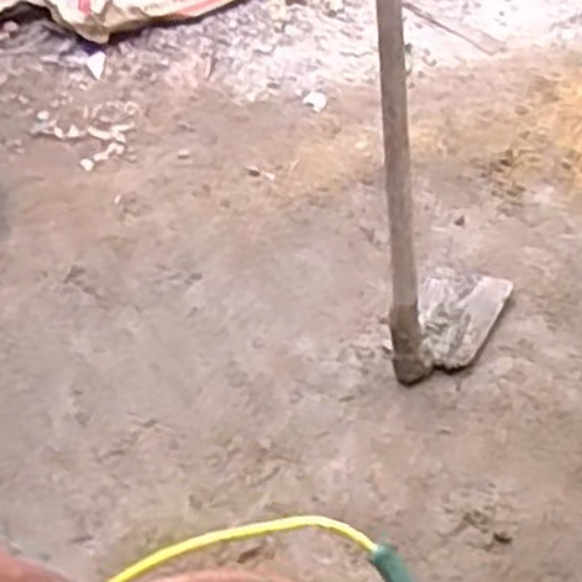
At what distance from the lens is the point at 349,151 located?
2.14 meters

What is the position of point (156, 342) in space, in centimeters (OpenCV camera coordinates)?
(-25.3, 9.4, 183.7)

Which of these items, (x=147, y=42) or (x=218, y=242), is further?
(x=147, y=42)

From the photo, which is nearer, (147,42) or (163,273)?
(163,273)

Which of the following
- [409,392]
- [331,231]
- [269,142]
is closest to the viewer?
[409,392]

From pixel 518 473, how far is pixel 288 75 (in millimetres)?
1379

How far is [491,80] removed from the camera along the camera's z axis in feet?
7.53

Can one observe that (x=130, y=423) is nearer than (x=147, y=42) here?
Yes

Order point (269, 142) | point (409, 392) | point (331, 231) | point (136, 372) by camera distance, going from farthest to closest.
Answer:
1. point (269, 142)
2. point (331, 231)
3. point (136, 372)
4. point (409, 392)

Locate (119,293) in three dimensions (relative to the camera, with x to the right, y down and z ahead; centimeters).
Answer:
(-34.1, -0.1, 193.1)

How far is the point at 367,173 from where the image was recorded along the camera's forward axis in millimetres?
2082

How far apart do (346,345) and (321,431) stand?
200 millimetres

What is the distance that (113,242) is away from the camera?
2064 mm

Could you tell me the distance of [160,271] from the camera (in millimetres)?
1937

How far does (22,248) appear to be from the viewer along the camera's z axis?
2.12m

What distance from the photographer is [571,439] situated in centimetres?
145.8

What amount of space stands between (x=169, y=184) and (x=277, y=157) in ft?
0.84

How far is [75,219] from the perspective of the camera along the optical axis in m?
2.17

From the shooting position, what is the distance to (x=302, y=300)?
183.9 cm

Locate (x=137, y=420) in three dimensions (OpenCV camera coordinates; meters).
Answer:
(-0.261, 0.219, 1.690)

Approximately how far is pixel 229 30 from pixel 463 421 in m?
1.55

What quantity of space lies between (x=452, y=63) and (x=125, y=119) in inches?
34.25

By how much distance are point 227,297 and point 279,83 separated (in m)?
0.79
